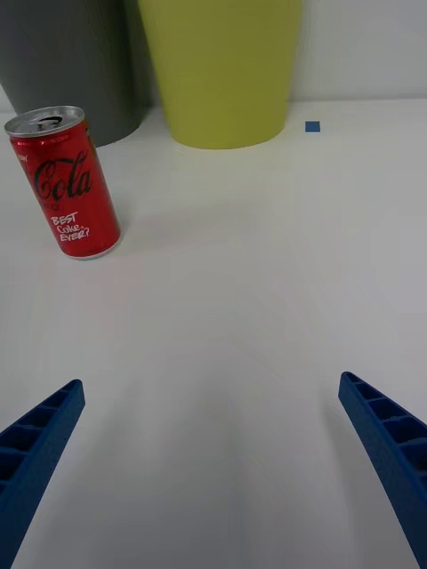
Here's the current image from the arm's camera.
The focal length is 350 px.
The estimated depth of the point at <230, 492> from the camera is 6 inches.
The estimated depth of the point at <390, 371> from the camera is 8 inches.
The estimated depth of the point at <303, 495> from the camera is 6 inches.
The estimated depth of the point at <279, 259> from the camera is 10 inches.
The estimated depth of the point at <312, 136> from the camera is 17 inches.
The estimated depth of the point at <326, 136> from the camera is 17 inches.
